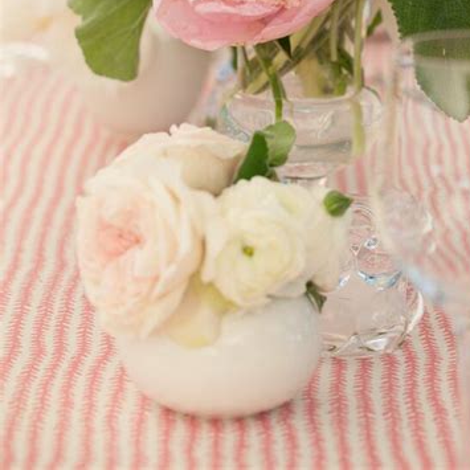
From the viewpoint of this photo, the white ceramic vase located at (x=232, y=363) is 117 centimetres away.
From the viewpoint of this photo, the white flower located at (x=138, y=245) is 115 centimetres away.
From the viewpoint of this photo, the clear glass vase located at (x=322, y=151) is 135 centimetres away.
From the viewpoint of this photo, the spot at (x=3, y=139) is 166 centimetres away.
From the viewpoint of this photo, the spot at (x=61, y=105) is 174 centimetres away.
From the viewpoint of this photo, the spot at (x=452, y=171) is 117 centimetres away.
